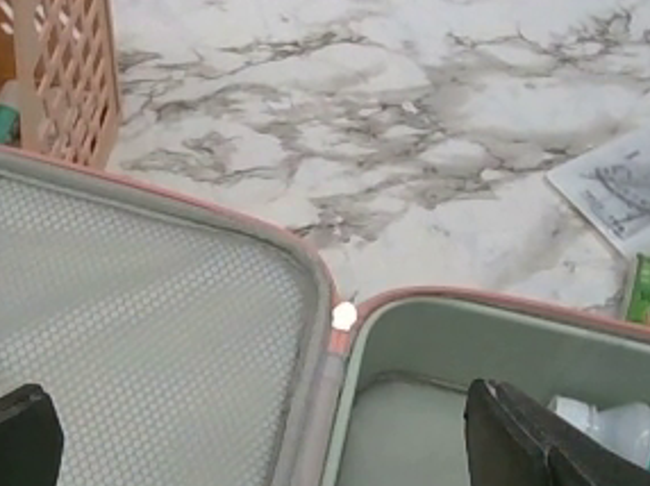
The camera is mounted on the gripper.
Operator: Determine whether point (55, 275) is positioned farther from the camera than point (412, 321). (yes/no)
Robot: no
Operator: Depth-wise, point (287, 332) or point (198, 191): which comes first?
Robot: point (287, 332)
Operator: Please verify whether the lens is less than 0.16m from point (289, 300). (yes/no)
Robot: no
